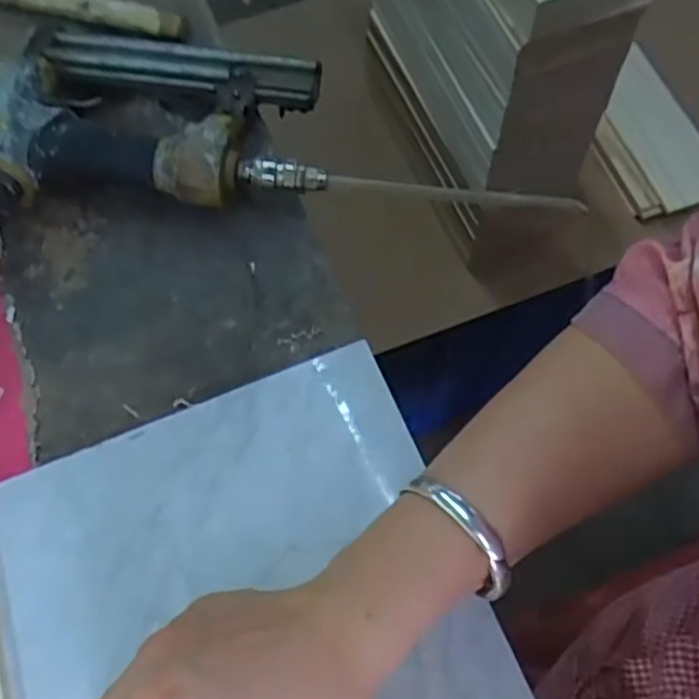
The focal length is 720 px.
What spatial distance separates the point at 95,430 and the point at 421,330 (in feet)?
1.53

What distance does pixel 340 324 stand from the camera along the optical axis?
0.46m

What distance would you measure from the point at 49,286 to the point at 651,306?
37.4 cm

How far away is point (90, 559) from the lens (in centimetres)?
38.8

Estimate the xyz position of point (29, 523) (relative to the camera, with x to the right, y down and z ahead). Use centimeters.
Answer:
(-17.8, 9.7, 39.4)

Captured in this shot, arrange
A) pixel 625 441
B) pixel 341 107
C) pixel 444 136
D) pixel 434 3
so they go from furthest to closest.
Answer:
pixel 341 107
pixel 444 136
pixel 434 3
pixel 625 441

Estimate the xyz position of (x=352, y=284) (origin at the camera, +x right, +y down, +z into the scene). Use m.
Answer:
(0.003, -0.070, 0.779)

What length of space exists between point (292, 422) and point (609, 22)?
367mm

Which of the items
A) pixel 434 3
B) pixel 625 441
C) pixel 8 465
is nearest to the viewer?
pixel 625 441

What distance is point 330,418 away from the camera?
0.41 metres

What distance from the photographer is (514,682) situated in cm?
35.1

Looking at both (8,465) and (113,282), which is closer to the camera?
(8,465)

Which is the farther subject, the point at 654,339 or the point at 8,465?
the point at 8,465

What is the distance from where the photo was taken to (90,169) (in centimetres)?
49.6

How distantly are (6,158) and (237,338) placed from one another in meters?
0.18

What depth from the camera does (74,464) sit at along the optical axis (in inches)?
16.22

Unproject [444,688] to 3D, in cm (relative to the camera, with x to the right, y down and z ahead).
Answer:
(4.8, 17.2, 35.8)

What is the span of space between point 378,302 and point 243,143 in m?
0.33

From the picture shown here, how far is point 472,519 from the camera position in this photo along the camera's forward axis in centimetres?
28.7

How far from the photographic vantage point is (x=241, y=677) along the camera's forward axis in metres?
0.26

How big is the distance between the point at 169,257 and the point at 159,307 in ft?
0.12

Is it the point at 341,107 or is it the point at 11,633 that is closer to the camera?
the point at 11,633

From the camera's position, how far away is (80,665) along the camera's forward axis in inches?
14.34
